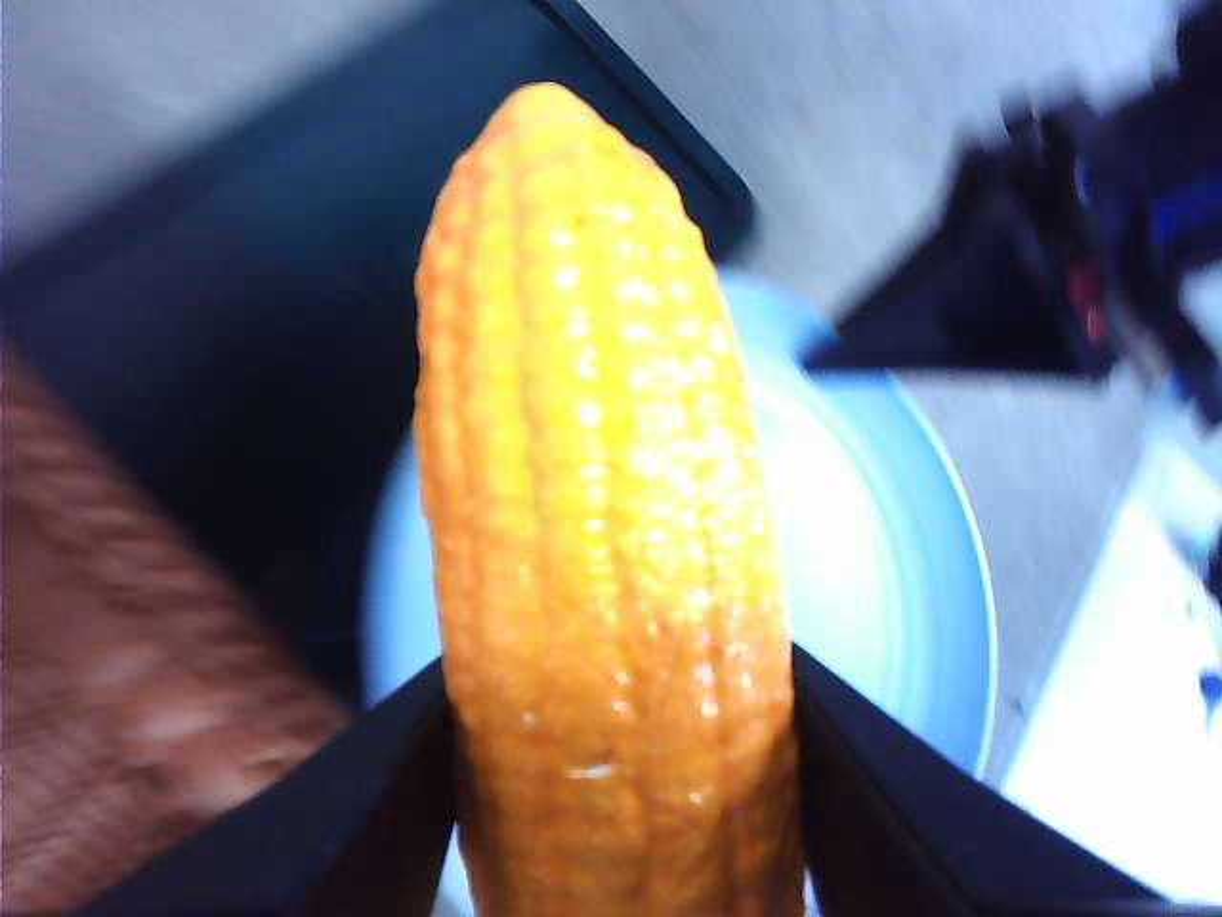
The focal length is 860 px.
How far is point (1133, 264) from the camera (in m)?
0.240
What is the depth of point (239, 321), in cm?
28.6
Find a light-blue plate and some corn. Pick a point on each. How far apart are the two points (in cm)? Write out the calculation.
Light-blue plate: at (881, 539), depth ~ 28.3 cm
Corn: at (608, 568), depth ~ 8.7 cm
Offset across the image ~ 8.6 cm
Depth offset = 28.3 - 8.7 = 19.6 cm
Straight-line distance = sqrt(offset across the image**2 + depth offset**2) = sqrt(8.6**2 + 19.6**2) = 21.4 cm
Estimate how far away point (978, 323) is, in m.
0.254
